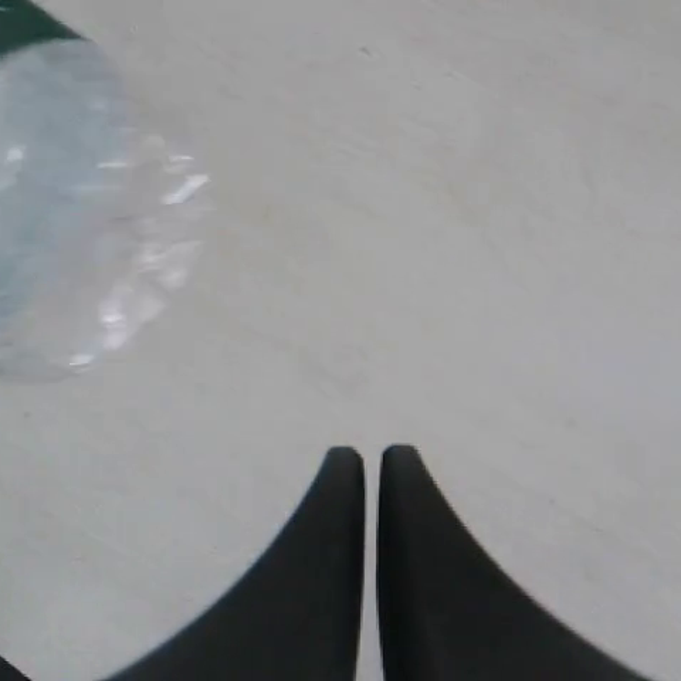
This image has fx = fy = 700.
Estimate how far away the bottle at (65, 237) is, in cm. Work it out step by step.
Actual span ~ 15.2 cm
Edge pixels: (65, 27), (65, 375)
Span in pixels = 375 - 27 = 348 px
Depth = focal length * actual span / span in pixels = 700 * 15.2 / 348 = 30.6 cm
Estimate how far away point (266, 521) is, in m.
0.308
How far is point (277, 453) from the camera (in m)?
0.301
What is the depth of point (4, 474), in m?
0.341
